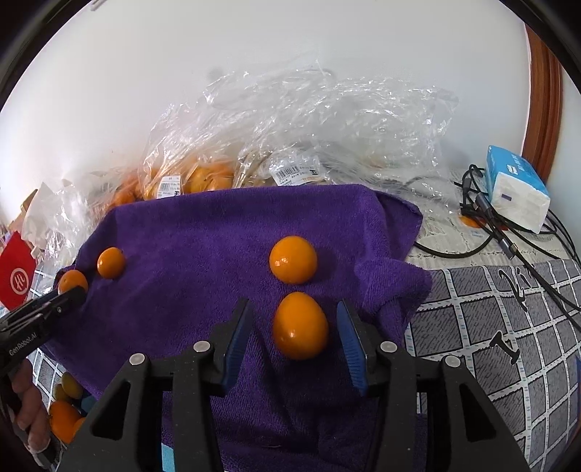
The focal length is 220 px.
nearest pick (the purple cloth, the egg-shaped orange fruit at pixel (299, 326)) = the egg-shaped orange fruit
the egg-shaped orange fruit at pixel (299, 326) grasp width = 3.0cm
